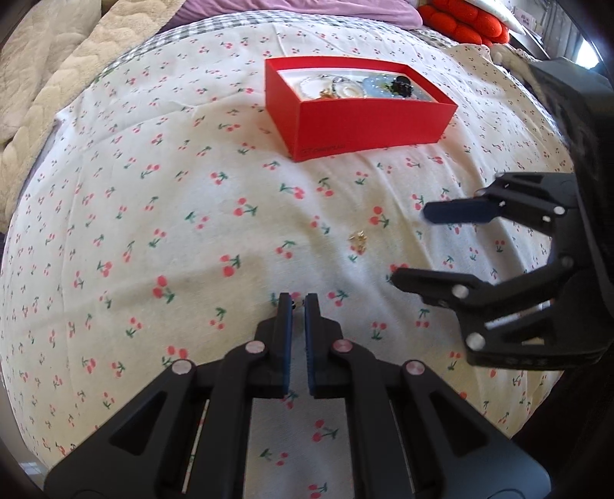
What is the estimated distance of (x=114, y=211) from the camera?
15.1 centimetres

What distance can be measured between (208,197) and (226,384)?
0.126m

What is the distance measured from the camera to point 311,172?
0.176m

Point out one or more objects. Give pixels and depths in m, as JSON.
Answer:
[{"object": "red box", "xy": [368, 114], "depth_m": 0.158}]

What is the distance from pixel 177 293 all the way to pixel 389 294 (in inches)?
5.17

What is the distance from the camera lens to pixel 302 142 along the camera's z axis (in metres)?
0.166

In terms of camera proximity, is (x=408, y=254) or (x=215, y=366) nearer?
(x=215, y=366)

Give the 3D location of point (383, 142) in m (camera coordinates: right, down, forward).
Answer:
(0.078, -0.090, 0.192)

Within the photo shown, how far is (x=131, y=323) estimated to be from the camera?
116 mm

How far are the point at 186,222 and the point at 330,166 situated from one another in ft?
0.381

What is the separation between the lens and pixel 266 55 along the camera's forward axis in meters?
0.265

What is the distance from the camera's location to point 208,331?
4.78 inches

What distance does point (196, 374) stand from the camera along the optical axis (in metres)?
0.065

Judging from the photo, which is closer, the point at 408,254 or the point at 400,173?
the point at 408,254

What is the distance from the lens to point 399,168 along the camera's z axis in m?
0.184

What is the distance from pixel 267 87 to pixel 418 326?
23.3 cm

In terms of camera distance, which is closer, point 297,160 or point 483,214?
point 483,214

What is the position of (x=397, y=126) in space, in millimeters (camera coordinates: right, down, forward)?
(88, -102, 177)
